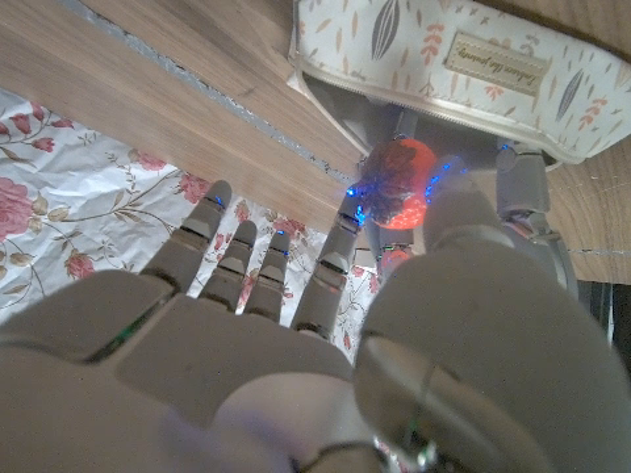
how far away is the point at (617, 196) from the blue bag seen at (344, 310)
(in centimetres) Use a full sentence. This image doesn't seem to have a blue bag in it.
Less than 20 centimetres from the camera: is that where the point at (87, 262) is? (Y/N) N
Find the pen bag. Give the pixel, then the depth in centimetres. (468, 66), 16.4 centimetres
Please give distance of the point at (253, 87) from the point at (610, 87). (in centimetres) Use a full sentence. A string stretched from the point at (253, 87) to the point at (610, 87) would measure 22.2 centimetres.
